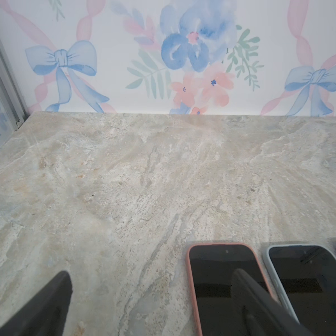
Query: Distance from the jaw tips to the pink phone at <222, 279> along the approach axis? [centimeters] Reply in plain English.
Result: Measured along the approach axis, the fingertips are short of the pink phone at <222, 279> by 5.6 centimeters.
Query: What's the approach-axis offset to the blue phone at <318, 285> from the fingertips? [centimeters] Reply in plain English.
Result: The along-axis distance from the fingertips to the blue phone at <318, 285> works out to 5.2 centimeters.
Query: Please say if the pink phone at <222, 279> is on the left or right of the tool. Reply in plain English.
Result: Relative to my fingers, the pink phone at <222, 279> is on my right.
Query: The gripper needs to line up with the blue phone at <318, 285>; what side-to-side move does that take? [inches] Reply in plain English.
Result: The off-center distance of the blue phone at <318, 285> from the gripper centerline is 6.4 inches to the right.
